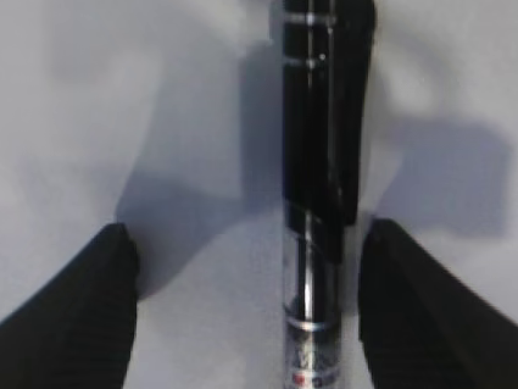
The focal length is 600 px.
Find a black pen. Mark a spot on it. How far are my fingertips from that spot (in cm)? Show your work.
Where the fingertips would meet: at (242, 238), depth: about 12.1 cm
Black pen: at (328, 7), depth: about 10.0 cm
Ahead = object depth - fingertip depth = 10.0 - 12.1 = -2.1 cm
Right of the fingertips: about 1.5 cm
Down from the fingertips: about -4.3 cm
Distance = sqrt(ahead^2 + right^2 + down^2) = sqrt((-2.1)^2 + 1.5^2 + (-4.3)^2) = 5.0 cm
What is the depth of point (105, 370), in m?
0.10
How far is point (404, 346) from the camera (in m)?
0.09
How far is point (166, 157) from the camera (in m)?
0.12
